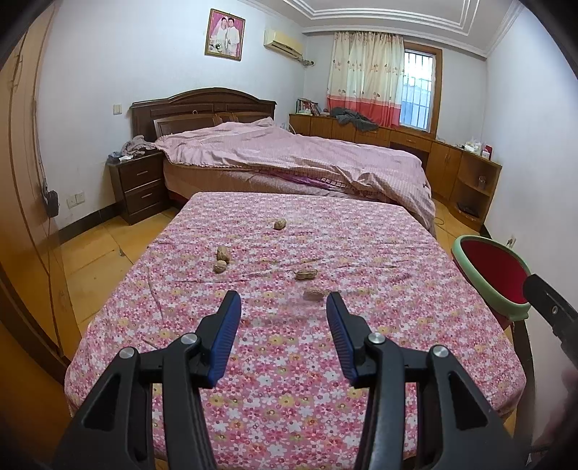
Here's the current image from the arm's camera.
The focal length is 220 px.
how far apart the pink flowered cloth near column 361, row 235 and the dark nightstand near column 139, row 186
168cm
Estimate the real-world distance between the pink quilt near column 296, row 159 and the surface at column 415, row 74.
314cm
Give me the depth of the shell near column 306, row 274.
29cm
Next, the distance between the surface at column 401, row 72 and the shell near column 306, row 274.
366cm
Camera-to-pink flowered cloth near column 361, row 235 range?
41cm
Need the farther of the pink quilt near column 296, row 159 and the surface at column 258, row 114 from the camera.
the surface at column 258, row 114
